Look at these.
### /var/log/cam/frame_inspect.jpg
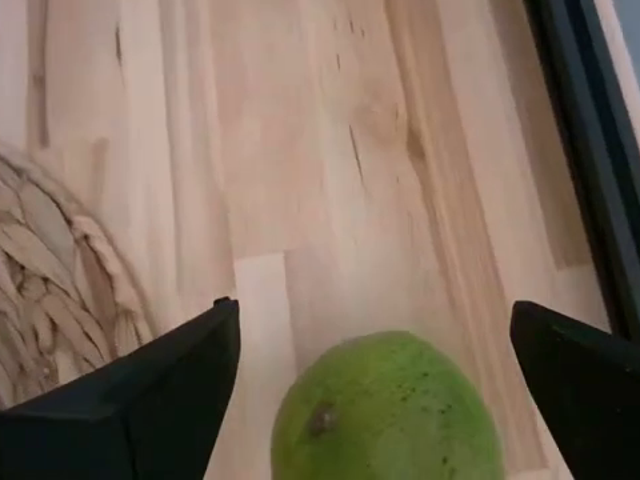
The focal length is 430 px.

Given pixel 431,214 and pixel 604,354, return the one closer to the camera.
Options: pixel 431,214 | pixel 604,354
pixel 604,354
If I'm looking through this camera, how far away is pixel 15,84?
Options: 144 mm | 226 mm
226 mm
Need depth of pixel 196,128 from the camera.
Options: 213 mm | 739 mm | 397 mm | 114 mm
213 mm
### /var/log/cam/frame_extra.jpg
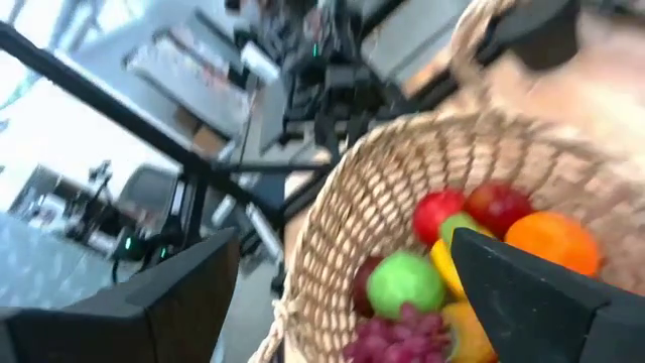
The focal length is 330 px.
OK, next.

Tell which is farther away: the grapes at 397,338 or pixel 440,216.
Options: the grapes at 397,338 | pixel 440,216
pixel 440,216
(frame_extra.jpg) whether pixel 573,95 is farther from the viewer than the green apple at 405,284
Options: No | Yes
Yes
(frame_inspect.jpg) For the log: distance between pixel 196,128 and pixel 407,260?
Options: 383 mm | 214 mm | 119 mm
119 mm
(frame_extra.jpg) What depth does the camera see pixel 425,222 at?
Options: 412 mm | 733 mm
412 mm
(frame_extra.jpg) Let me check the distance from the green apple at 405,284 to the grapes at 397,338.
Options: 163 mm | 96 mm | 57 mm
57 mm
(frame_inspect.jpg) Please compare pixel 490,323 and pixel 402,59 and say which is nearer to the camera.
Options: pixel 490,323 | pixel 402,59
pixel 490,323
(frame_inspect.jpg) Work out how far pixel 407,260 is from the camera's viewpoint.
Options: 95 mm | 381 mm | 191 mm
191 mm
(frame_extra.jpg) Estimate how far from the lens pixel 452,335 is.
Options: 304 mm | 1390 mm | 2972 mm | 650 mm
304 mm
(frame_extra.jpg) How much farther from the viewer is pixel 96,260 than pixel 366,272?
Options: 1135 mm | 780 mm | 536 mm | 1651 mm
1651 mm
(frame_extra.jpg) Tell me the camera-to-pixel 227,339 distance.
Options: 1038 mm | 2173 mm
2173 mm
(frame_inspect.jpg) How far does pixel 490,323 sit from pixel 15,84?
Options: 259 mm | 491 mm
259 mm
